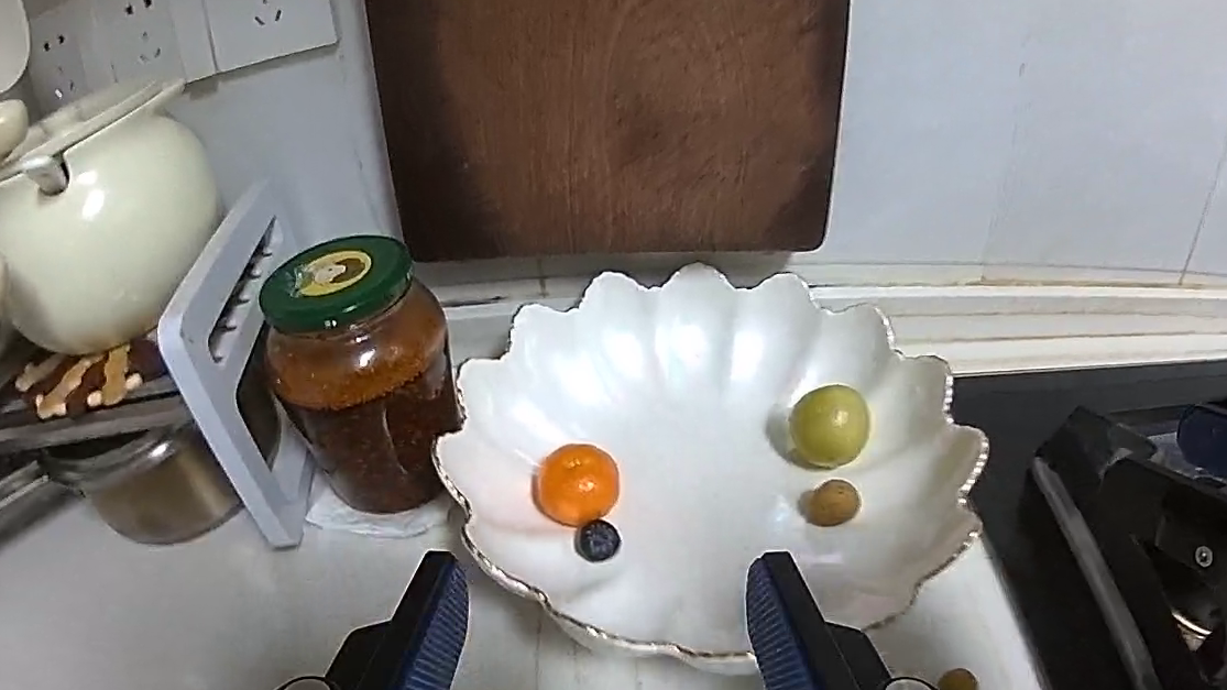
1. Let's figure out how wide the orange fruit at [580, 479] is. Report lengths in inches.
2 inches
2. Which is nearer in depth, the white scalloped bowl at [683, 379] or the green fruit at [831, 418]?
the green fruit
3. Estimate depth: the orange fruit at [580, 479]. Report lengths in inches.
14 inches
